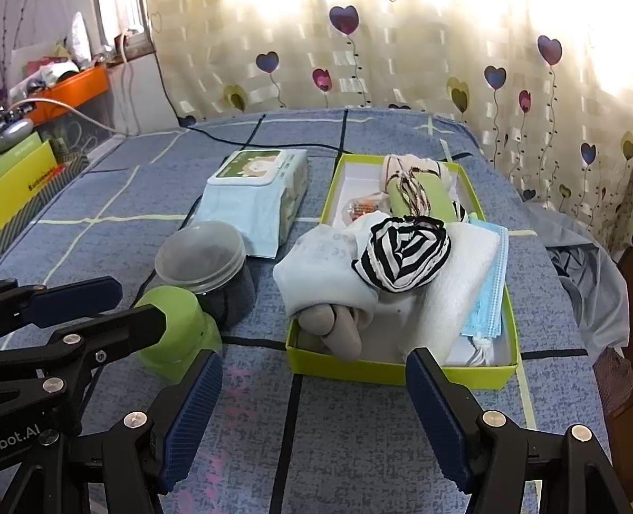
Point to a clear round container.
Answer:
(202,258)

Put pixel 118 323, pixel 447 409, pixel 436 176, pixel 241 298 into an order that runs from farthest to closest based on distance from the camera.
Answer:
pixel 436 176 > pixel 241 298 > pixel 118 323 > pixel 447 409

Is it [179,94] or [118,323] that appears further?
[179,94]

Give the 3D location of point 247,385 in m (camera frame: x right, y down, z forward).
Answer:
(-0.048, 0.089, 0.209)

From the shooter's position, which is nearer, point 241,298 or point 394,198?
point 241,298

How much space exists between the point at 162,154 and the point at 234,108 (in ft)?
0.669

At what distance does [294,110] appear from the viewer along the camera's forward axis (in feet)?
2.007

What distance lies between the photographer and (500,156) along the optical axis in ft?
1.948

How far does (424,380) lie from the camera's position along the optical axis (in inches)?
3.68

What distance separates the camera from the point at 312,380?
21.0cm

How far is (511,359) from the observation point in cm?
17.6

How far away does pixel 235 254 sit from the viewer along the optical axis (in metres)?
0.224

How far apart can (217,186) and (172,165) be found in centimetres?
25.4

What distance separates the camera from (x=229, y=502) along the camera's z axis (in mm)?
144

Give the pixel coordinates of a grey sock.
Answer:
[339,329]

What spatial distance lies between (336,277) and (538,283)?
0.210m

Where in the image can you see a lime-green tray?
(397, 372)

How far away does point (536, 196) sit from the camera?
662mm

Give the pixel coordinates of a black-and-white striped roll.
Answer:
(401, 252)

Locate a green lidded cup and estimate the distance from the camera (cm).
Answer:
[179, 327], 17.6 cm

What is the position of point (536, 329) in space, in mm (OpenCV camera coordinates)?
(182, 58, 218)

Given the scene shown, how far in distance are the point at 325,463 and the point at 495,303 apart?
15.7cm

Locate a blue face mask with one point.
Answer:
(490, 279)
